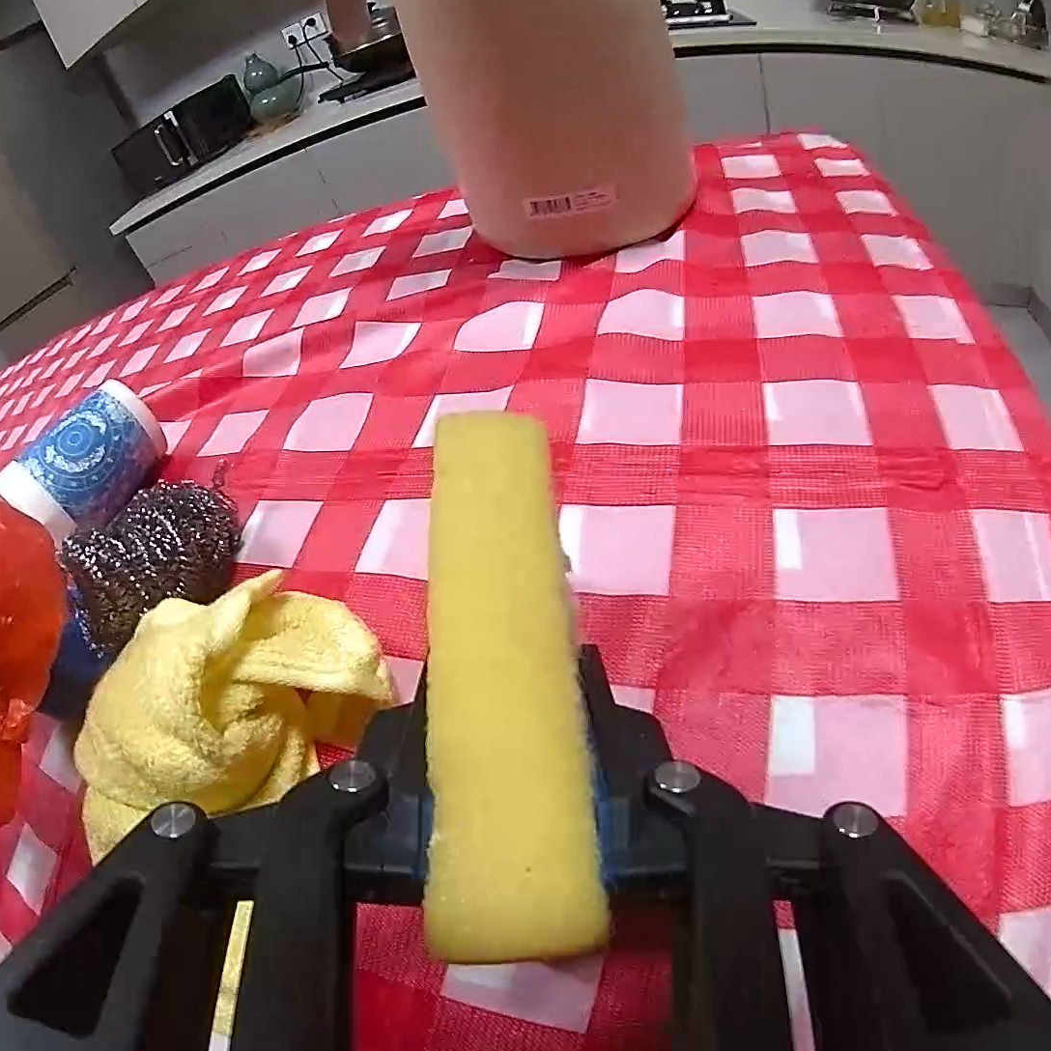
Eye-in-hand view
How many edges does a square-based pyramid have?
A square-based pyramid has eight edges.
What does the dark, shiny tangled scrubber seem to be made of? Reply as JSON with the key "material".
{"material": "metal"}
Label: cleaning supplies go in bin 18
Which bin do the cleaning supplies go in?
The cleaning supplies go in bin 18.
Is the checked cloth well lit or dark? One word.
Bright
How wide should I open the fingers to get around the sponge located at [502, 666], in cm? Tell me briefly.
Best guess: 2.3 centimeters.
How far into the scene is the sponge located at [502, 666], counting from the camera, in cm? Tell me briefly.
It's roughly 8.5 centimeters from the lens.
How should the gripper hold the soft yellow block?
Grip it gently by its sides, since it is soft and squashes easily.
